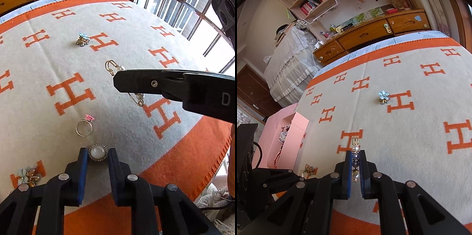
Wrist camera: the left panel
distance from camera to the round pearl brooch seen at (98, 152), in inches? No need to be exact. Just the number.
5
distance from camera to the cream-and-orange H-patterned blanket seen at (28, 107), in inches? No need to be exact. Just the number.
5
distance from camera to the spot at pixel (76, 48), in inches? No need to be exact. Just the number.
7
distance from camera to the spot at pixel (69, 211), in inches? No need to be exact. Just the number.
4
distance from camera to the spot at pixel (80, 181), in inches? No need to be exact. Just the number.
3
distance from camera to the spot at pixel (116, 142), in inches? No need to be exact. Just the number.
5
